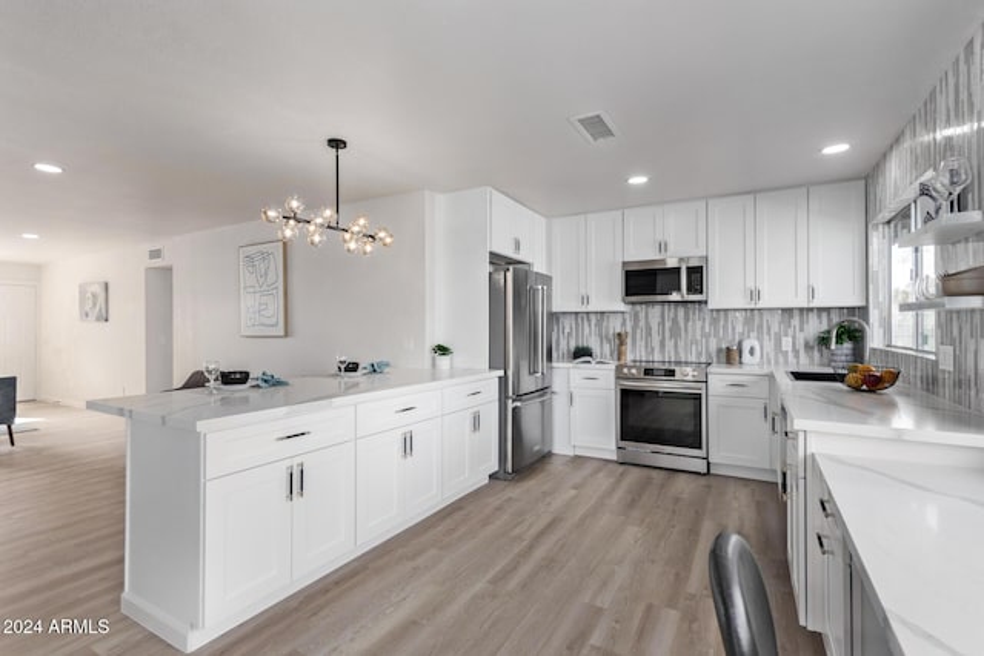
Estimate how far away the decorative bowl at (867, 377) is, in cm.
249.2
